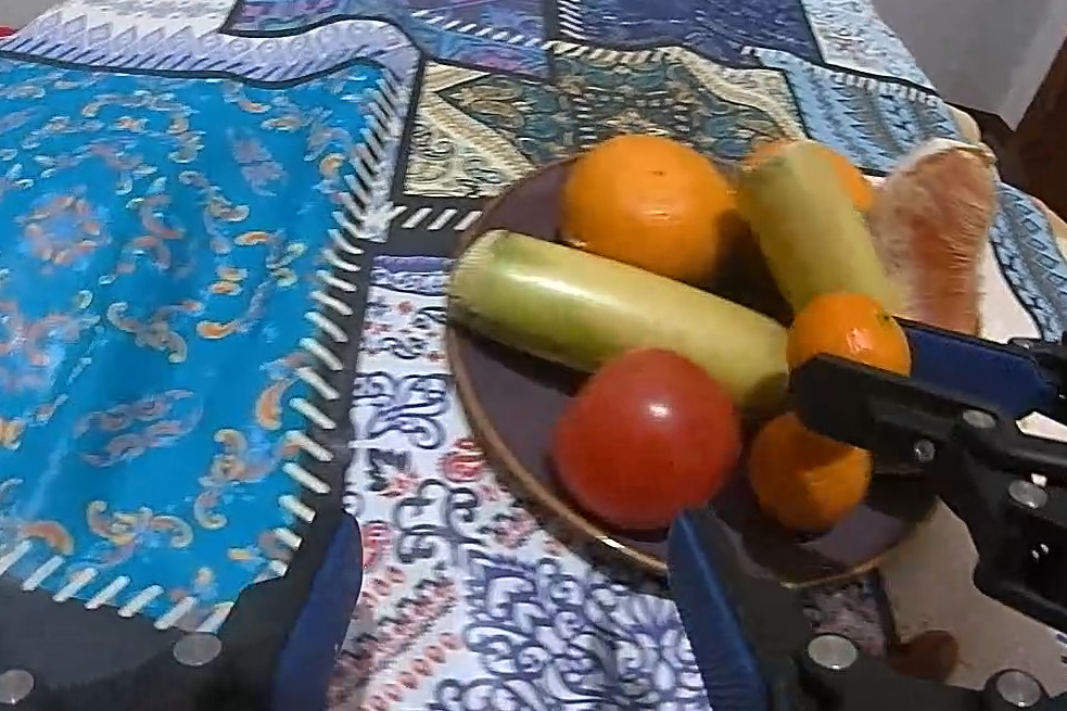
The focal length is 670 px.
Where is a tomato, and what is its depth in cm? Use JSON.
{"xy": [646, 441], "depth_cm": 15.8}
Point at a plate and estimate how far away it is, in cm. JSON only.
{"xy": [513, 397], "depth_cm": 19.9}
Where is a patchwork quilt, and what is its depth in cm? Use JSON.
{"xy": [103, 300], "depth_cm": 19.1}
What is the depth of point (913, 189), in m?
0.189
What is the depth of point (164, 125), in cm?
25.2
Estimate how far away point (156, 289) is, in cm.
20.2
